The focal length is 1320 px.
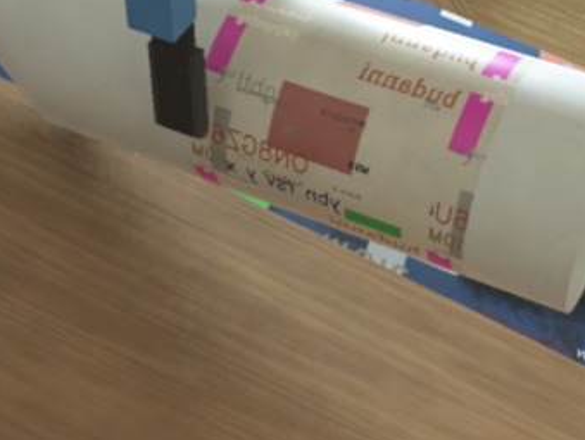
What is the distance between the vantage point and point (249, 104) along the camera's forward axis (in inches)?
19.69

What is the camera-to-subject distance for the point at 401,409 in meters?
0.550

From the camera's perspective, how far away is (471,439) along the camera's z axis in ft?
1.808

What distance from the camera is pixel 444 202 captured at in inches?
18.86

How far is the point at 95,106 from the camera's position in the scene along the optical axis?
0.532 m

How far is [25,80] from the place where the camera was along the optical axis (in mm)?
544

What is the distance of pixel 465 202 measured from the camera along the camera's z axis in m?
0.476

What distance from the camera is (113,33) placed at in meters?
0.518

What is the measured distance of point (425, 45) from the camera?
19.49 inches
